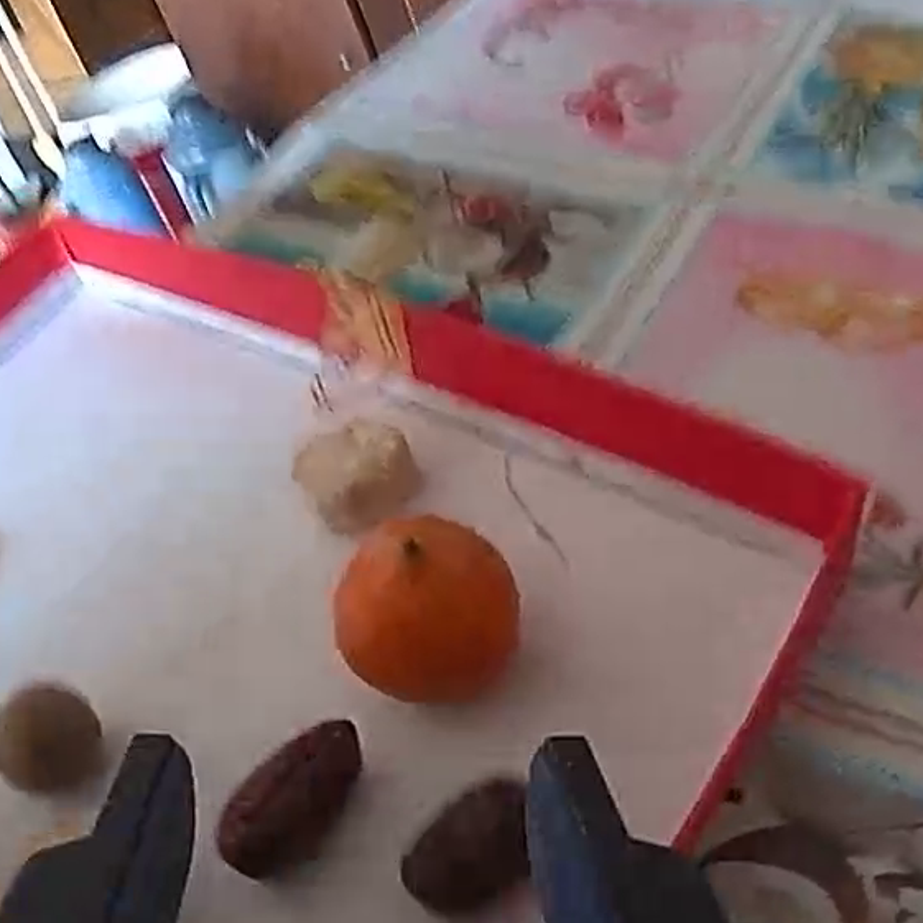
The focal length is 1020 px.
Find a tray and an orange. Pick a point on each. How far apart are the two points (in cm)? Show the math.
Tray: pixel (73, 451), depth ≈ 26.7 cm
Orange: pixel (430, 593), depth ≈ 16.9 cm
Gap in the image plane ≈ 9.4 cm
Depth gap = 26.7 − 16.9 = 9.8 cm
Total distance = √(gap in the image plane² + depth gap²) = √(9.4² + 9.8²) = 13.6 cm
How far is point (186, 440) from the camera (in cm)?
25.6
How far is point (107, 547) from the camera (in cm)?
23.9
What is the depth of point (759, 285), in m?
0.24
